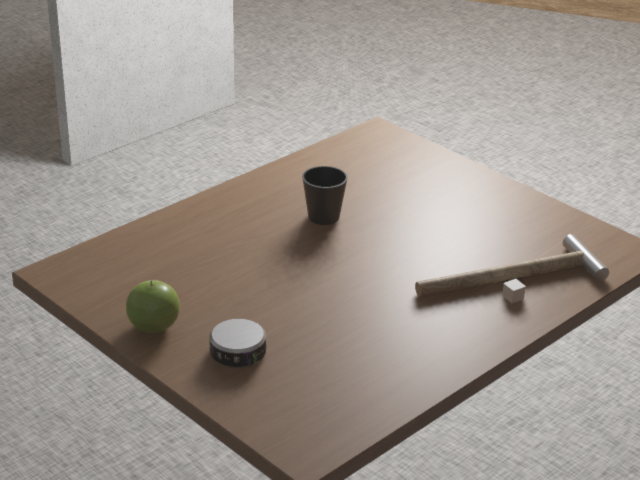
closer to camera: the can at x=237, y=343 or the cup at x=324, y=193?
=> the can
Distance of the cube at x=513, y=291 relative to the hammer at x=519, y=270? Give it in centimetres.
=> 7 cm
depth from camera for the hammer at x=519, y=270
Give it in centimetres.
=> 212 cm
Could you figure out which of the spot at x=383, y=427 and the spot at x=617, y=268 is farther away?
=> the spot at x=617, y=268
Which is closer: the spot at x=330, y=110, the cube at x=513, y=291?
=> the cube at x=513, y=291
